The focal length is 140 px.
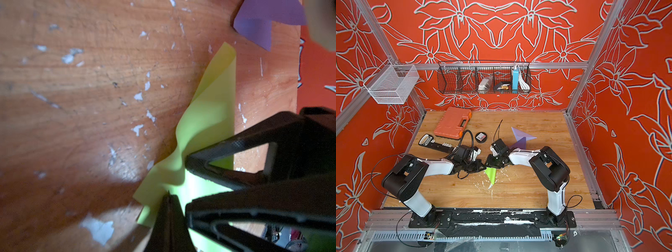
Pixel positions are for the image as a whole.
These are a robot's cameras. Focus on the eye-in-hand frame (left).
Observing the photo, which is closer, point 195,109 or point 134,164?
point 134,164

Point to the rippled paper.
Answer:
(206, 113)

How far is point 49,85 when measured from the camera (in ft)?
0.173

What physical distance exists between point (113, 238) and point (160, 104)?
0.240ft

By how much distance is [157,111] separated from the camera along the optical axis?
0.087m

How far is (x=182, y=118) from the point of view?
102 millimetres

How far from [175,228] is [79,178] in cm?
4.8

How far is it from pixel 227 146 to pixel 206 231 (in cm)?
5.0

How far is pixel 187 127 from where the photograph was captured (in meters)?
0.103

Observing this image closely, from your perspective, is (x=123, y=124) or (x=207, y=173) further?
(x=207, y=173)

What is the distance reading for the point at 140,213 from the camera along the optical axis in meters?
0.085

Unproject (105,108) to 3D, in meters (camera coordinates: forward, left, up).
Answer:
(0.067, 0.030, 0.008)

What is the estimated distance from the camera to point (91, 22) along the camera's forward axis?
0.060 meters

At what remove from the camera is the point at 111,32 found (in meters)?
0.065

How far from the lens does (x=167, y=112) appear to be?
0.304 feet

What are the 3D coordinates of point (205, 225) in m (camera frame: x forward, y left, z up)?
(0.081, -0.021, -0.053)

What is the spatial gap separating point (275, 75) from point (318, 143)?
0.824 feet

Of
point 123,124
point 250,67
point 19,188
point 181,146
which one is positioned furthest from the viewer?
point 250,67
